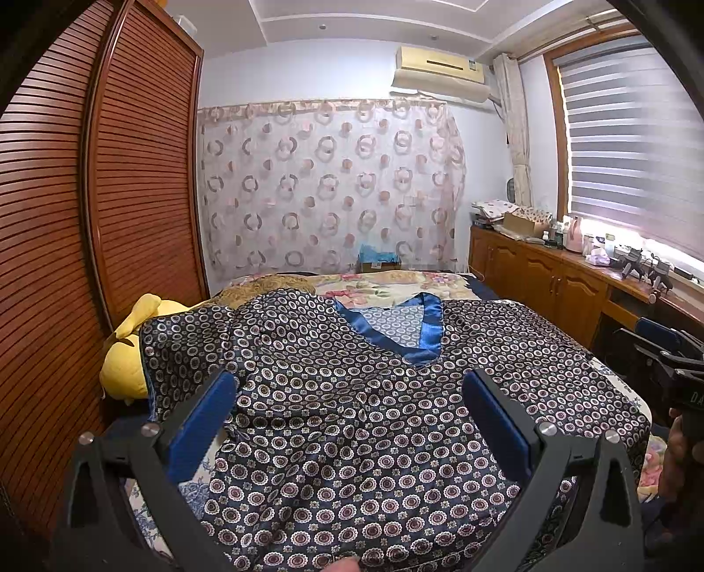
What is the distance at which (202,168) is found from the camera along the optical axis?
1.828 meters

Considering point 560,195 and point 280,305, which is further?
point 560,195

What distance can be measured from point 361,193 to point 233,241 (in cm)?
112.7

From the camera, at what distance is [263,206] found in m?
2.023

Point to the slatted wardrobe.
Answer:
(88, 220)

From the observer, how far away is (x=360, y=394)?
303mm

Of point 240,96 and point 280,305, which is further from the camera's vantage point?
point 240,96

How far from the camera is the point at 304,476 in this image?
0.194 m

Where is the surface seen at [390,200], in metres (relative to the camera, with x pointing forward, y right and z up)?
(2.112, 0.343, 0.757)

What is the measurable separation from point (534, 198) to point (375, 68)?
67.82 inches

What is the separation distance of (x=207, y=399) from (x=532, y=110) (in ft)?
8.515

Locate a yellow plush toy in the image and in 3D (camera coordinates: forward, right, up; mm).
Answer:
(127, 347), at (517, -577, -143)

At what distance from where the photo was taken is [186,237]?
1096mm

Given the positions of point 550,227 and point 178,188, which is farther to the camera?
point 550,227

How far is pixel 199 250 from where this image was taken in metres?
1.230

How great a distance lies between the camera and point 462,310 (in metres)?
0.510

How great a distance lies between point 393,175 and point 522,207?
1101mm

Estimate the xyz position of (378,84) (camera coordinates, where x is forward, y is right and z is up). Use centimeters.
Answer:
(172.9, 24.3, 172.3)

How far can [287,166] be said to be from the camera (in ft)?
6.330
